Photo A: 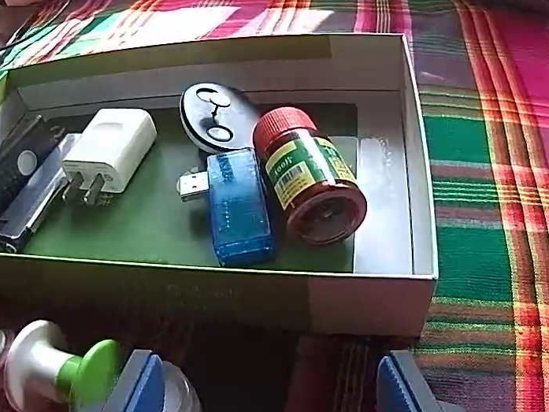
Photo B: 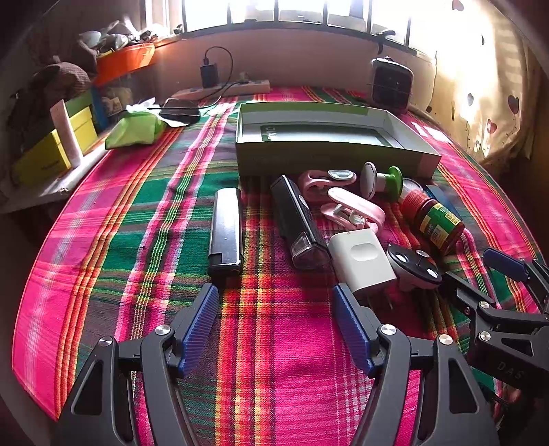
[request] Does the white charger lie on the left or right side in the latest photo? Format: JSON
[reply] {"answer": "right"}
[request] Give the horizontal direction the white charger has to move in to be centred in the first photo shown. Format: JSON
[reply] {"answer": "right"}
